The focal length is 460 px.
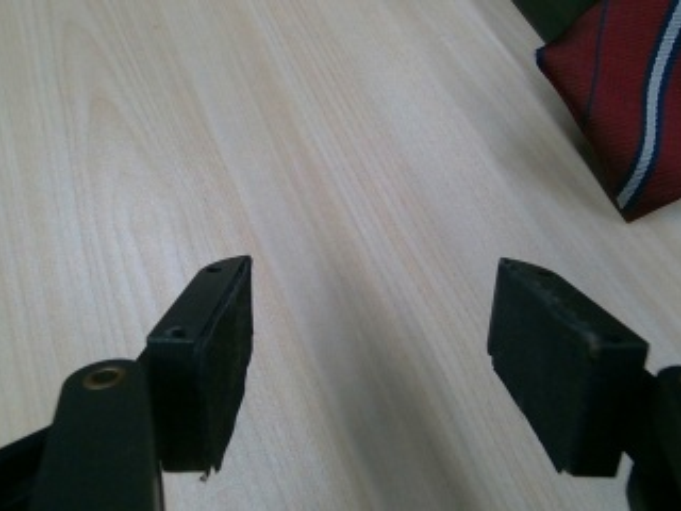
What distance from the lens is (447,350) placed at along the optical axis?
5.63 inches

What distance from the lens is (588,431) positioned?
0.237ft

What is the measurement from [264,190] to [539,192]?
0.093 meters

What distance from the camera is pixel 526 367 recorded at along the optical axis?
0.289 feet

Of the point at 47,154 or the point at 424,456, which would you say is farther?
the point at 47,154

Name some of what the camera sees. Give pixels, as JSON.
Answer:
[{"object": "tie", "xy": [667, 88]}]

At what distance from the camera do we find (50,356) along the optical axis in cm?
15.0

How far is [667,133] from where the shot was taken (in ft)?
0.448

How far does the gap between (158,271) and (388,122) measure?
9.6cm

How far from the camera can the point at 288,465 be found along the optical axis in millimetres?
137

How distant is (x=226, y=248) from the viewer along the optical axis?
157 mm

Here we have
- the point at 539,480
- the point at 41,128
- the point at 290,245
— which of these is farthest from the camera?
the point at 41,128

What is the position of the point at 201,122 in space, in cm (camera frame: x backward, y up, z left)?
(-17.1, 5.0, 5.2)

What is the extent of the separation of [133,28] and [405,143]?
123mm

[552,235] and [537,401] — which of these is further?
[552,235]

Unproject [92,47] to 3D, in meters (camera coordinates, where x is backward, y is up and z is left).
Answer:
(-0.185, 0.085, 0.101)

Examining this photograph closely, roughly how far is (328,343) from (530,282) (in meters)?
0.074

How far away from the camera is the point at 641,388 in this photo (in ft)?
0.228
